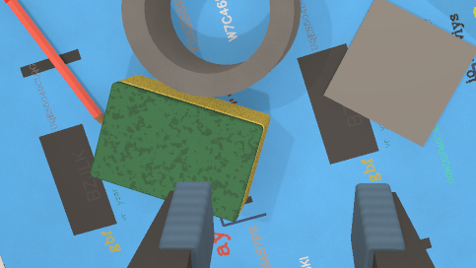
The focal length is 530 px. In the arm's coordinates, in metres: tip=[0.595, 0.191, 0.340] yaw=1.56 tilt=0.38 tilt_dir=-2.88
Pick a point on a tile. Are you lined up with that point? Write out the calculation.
Tile: pixel (400, 71)
Going straight down, the gripper lands at: (326, 64)
Error right in the image: about 0.049 m
Error up in the image: about -0.003 m
Image right, in the arm's axes = (cos(yaw), sin(yaw)) = (cos(1.56), sin(1.56)) = (0.011, 1.000)
Image up, in the arm's axes = (-sin(yaw), cos(yaw)) = (-1.000, 0.011)
Move = error right * image right + error up * image up = 0.049 * (0.011, 1.000) + (-0.003) * (-1.000, 0.011) = (0.004, 0.049) m
Target = tip + move = (0.595, 0.191) + (0.004, 0.049) = (0.599, 0.240) m
Distance to move = sqrt(0.004^2 + 0.049^2) = 0.049 m
Lined up (within 0.02 m)? 0.049 >= 0.02, so no
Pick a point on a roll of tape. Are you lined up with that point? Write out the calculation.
Roll of tape: pixel (156, 17)
Going straight down, the gripper lands at: (326, 64)
Error right in the image: about -0.108 m
Error up in the image: about 0.032 m
Image right, in the arm's axes = (cos(yaw), sin(yaw)) = (cos(1.56), sin(1.56)) = (0.011, 1.000)
Image up, in the arm's axes = (-sin(yaw), cos(yaw)) = (-1.000, 0.011)
Move = error right * image right + error up * image up = -0.108 * (0.011, 1.000) + 0.032 * (-1.000, 0.011) = (-0.033, -0.108) m
Target = tip + move = (0.595, 0.191) + (-0.033, -0.108) = (0.562, 0.083) m
Distance to move = sqrt((-0.033)^2 + (-0.108)^2) = 0.113 m
Lined up (within 0.02 m)? 0.113 >= 0.02, so no
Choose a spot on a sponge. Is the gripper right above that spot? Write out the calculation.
Sponge: pixel (178, 143)
Going straight down, the gripper lands at: (326, 64)
Error right in the image: about -0.090 m
Error up in the image: about -0.047 m
Image right, in the arm's axes = (cos(yaw), sin(yaw)) = (cos(1.56), sin(1.56)) = (0.011, 1.000)
Image up, in the arm's axes = (-sin(yaw), cos(yaw)) = (-1.000, 0.011)
Move = error right * image right + error up * image up = -0.090 * (0.011, 1.000) + (-0.047) * (-1.000, 0.011) = (0.046, -0.091) m
Target = tip + move = (0.595, 0.191) + (0.046, -0.091) = (0.641, 0.100) m
Distance to move = sqrt(0.046^2 + (-0.091)^2) = 0.102 m
Lined up (within 0.02 m)? 0.102 >= 0.02, so no
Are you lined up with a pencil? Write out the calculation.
Pencil: pixel (49, 52)
Going straight down, the gripper lands at: (326, 64)
Error right in the image: about -0.192 m
Error up in the image: about 0.005 m
Image right, in the arm's axes = (cos(yaw), sin(yaw)) = (cos(1.56), sin(1.56)) = (0.011, 1.000)
Image up, in the arm's axes = (-sin(yaw), cos(yaw)) = (-1.000, 0.011)
Move = error right * image right + error up * image up = -0.192 * (0.011, 1.000) + 0.005 * (-1.000, 0.011) = (-0.007, -0.192) m
Target = tip + move = (0.595, 0.191) + (-0.007, -0.192) = (0.588, -0.001) m
Distance to move = sqrt((-0.007)^2 + (-0.192)^2) = 0.192 m
Lined up (within 0.02 m)? 0.192 >= 0.02, so no
